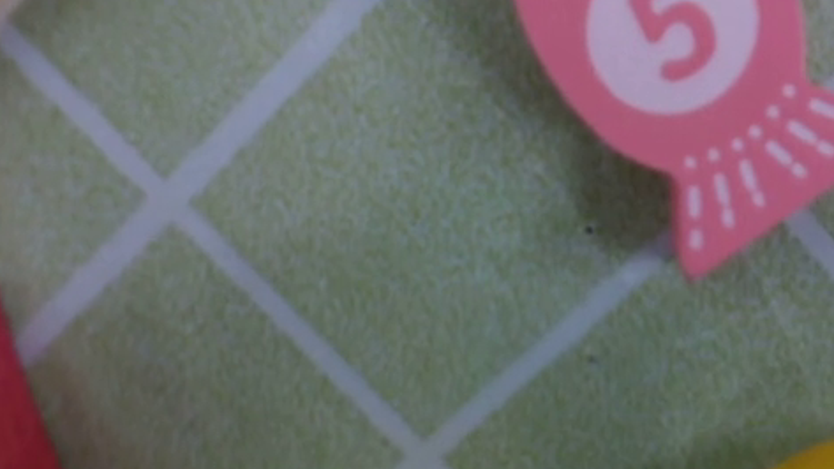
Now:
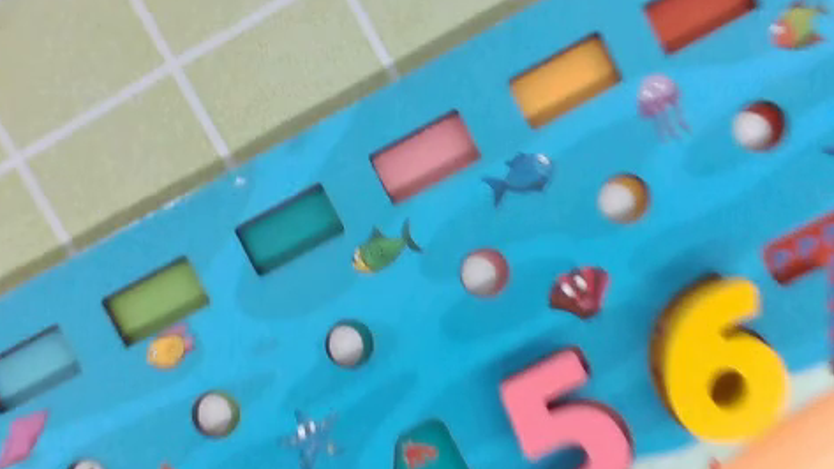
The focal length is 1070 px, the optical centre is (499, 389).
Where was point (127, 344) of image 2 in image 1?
out of view
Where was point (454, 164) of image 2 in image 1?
out of view
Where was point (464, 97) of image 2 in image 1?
out of view
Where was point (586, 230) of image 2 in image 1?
out of view
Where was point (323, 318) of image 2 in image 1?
out of view
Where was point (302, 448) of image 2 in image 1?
out of view
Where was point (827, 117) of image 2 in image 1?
out of view
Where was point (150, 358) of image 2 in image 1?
out of view
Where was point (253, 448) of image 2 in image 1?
out of view
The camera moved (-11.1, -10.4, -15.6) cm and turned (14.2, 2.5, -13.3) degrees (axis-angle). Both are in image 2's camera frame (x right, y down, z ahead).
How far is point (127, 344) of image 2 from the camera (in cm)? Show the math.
Same point in image 1: out of view, so can't triangulate
Depth by eye ≈ 27.0 cm
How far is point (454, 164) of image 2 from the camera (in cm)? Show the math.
Same point in image 1: out of view, so can't triangulate
Depth by eye ≈ 26.4 cm
